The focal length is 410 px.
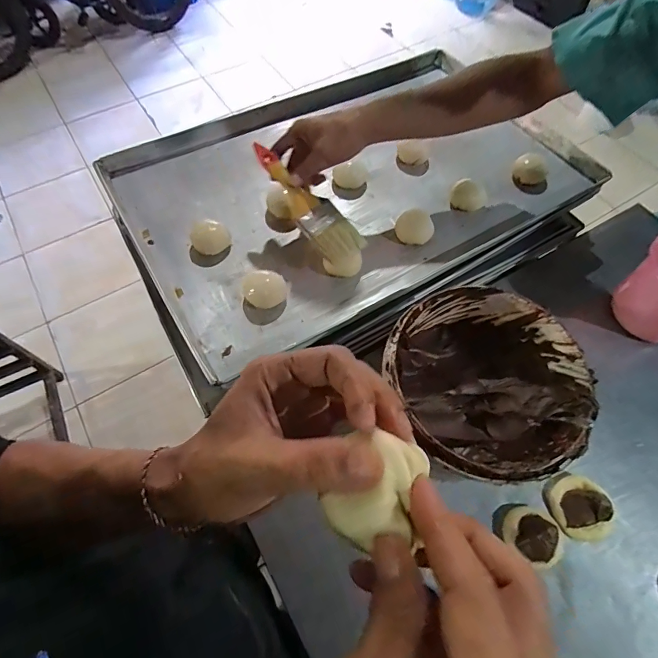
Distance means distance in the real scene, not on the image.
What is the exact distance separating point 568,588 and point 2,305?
78.63 inches

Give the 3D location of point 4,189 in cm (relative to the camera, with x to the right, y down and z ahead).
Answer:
(-164.0, -70.5, 207.0)

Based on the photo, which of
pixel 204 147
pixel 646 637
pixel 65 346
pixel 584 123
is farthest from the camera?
pixel 584 123

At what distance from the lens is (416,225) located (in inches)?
24.46

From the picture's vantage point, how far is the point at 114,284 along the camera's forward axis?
169.0cm

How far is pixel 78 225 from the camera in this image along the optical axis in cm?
187.6

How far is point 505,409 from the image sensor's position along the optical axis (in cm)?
48.7

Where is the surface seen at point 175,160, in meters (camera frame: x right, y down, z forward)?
(-0.262, -0.288, 0.698)

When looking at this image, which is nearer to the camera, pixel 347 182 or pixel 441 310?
pixel 441 310

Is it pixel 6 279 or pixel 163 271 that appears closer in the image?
pixel 163 271

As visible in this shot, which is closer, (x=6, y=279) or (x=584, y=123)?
(x=6, y=279)

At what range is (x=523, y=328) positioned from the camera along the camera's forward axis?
53.2cm

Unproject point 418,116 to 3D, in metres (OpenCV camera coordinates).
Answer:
(0.119, -0.283, 0.544)

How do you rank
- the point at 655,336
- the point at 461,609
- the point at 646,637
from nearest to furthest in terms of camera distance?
the point at 461,609 < the point at 646,637 < the point at 655,336

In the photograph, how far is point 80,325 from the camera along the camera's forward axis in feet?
5.408

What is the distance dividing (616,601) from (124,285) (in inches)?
69.63

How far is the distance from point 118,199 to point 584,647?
87.2cm

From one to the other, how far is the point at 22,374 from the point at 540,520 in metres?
1.541

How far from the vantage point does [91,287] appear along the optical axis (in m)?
1.694

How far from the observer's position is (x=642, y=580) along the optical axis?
0.503 m

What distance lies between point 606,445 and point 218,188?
2.340 ft

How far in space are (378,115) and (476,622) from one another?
53.9cm

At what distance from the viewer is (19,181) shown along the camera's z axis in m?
2.061
